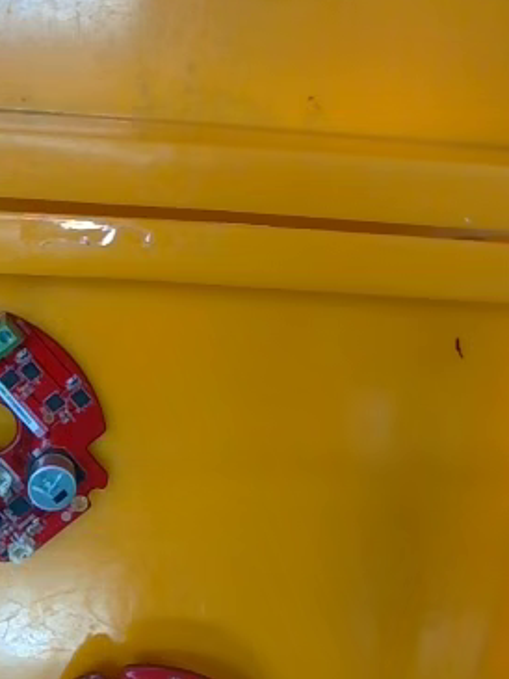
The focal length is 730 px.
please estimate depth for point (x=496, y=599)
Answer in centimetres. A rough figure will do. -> About 29 cm.
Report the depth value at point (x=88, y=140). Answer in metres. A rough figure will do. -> About 0.17 m.
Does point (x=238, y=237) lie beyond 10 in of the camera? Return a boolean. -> False
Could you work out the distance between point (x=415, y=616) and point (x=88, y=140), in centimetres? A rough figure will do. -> About 22 cm.
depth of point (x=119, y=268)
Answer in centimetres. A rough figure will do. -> About 18 cm.
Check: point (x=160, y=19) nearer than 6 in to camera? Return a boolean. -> False
